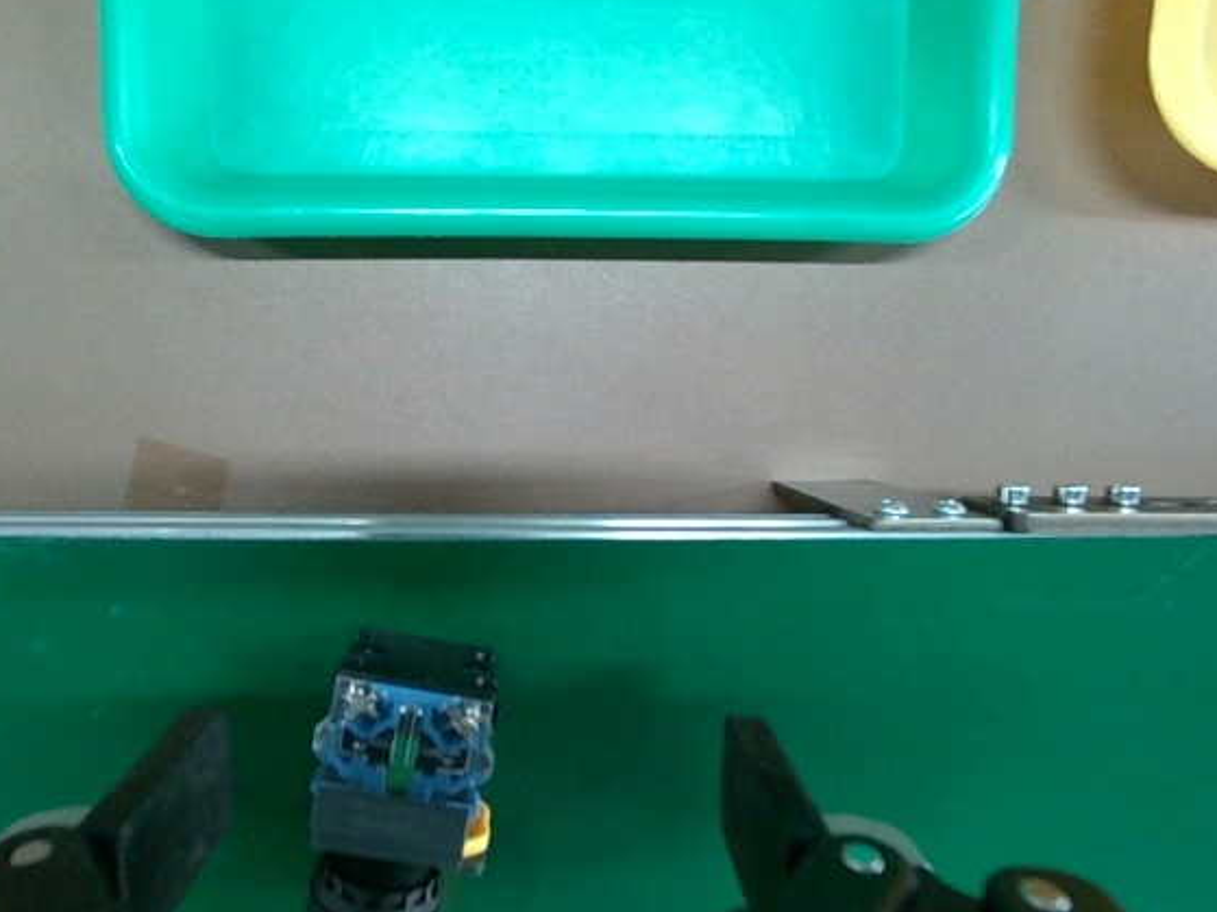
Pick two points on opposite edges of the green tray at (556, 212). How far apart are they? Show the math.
True span ≈ 25.3 cm
Edge pixels: (101, 74), (1015, 74)
Apparent span = 1015 − 101 = 914 px
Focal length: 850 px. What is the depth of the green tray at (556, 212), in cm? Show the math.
Distance from the camera = focal length × true span ÷ apparent span = 850 × 25.3 ÷ 914 = 23.5 cm
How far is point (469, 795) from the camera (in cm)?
14.5
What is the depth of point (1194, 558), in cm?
20.1
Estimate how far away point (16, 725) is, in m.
0.194
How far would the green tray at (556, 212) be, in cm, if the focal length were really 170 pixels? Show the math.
Distance from the camera = focal length × true span ÷ apparent span = 170 × 25.3 ÷ 914 = 4.7 cm
